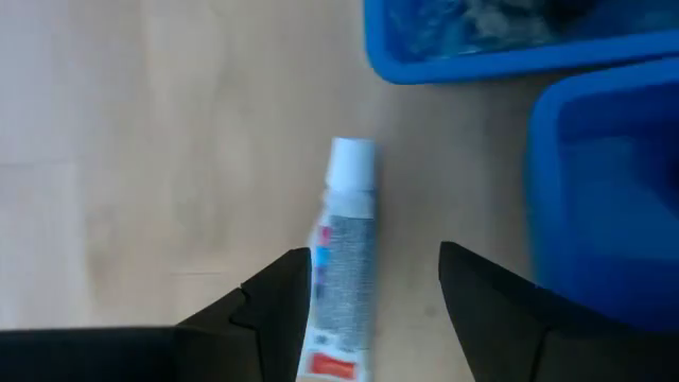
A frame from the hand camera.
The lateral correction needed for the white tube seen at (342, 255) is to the left.
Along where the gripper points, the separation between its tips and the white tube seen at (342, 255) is 20 mm.
